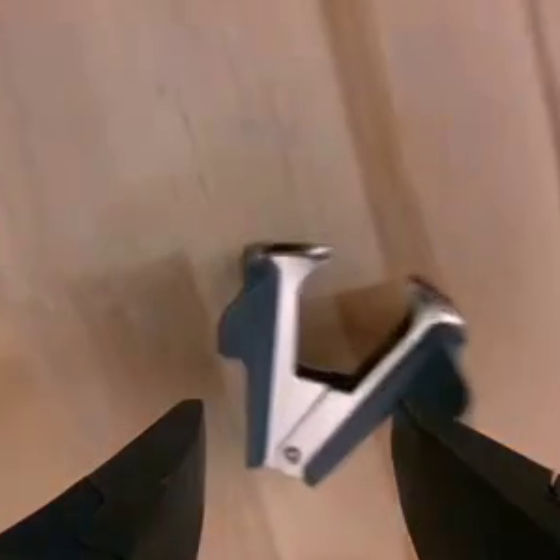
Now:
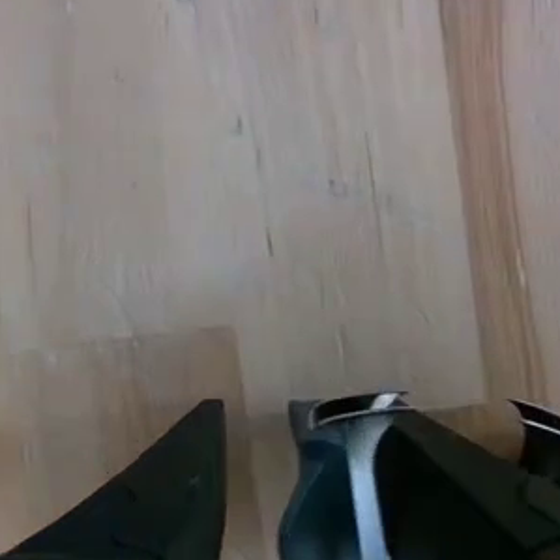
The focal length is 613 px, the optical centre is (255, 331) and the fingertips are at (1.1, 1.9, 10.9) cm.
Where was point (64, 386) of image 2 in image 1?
[60, 322]
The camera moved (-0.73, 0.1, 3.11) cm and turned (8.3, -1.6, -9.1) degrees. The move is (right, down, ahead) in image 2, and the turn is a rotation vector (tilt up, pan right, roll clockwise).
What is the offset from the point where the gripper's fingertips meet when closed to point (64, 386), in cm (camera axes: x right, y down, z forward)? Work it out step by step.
Match in image 1: (60, 322)
Lens distortion: small, but the shift is too small to rely on once the turn is undone
Depth ≈ 11.3 cm
Right of the camera = (x − centre x) × depth ÷ focal length = (64 − 255) × 11.3 ÷ 613 = -3.5 cm
Down from the camera = (y − centre y) × depth ÷ focal length = (386 − 331) × 11.3 ÷ 613 = 1.0 cm
Offset = (right, down, depth) − fingertips = (-3.5, 1.0, 11.3) − (1.1, 1.9, 10.9) = (-4.6, -0.9, 0.4) cm
Would closing now pinch that exact spot? maybe
